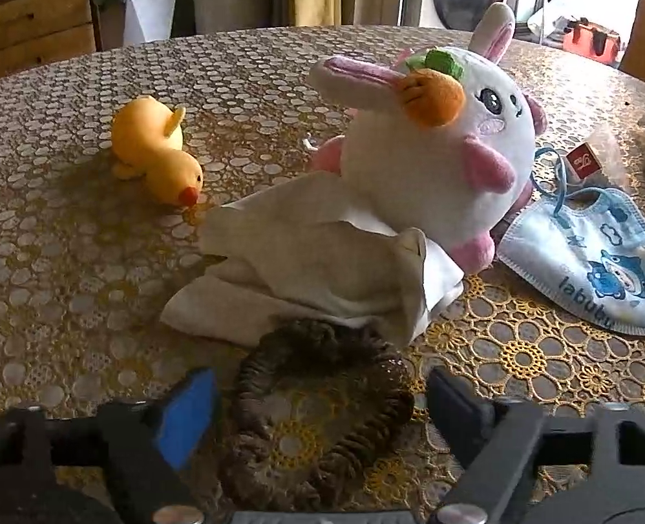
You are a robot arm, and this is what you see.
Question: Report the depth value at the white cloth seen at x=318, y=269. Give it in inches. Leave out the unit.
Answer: 7.0

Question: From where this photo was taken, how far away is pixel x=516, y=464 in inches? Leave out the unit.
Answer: 2.8

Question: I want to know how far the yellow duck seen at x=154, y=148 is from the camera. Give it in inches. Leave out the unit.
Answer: 9.8

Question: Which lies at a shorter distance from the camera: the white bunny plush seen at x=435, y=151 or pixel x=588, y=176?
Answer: white bunny plush seen at x=435, y=151

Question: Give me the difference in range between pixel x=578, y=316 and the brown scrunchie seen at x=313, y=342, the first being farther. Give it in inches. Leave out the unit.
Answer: 1.3

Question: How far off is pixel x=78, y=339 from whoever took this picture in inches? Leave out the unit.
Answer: 6.9

